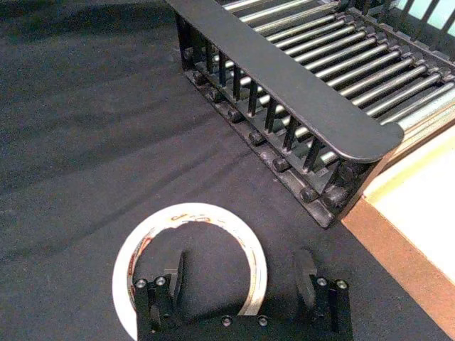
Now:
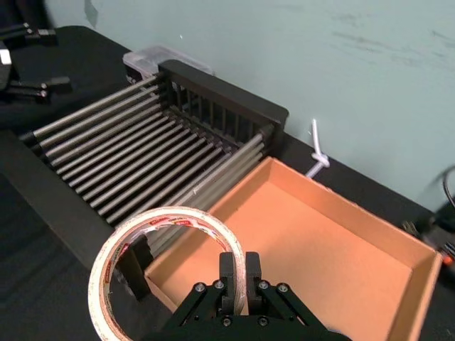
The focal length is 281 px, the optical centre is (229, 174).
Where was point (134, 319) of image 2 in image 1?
[321, 247]
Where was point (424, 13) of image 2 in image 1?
out of view
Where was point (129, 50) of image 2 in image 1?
out of view
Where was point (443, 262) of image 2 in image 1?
out of view
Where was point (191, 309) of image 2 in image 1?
on the gripper
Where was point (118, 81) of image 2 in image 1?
out of view
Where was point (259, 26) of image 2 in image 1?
out of view
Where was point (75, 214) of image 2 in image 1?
[299, 77]
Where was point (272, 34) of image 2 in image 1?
out of view
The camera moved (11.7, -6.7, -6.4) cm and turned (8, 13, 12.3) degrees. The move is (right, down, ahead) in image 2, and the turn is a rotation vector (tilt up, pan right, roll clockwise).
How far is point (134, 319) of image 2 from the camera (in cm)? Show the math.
Same point in image 1: (321, 247)
Lens distortion: small
Corrected for the turn = (321, 247) rotated by (-8, -13, -12.3) degrees = (274, 271)
Parallax in x = 274 - 134 = 140 px
Pixels from centre = 274 - 229 = 45 px
Depth = (focal length * move right - pixels from centre * move ahead) / parallax = (281 * 11.7 - 45 * (-6.4)) / 140 = (3287.7 - (-288)) / 140 = 3575.7 / 140 = 25.5 cm
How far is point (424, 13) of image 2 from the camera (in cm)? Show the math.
Same point in image 1: out of view, so can't triangulate
Estimated depth: about 26.4 cm
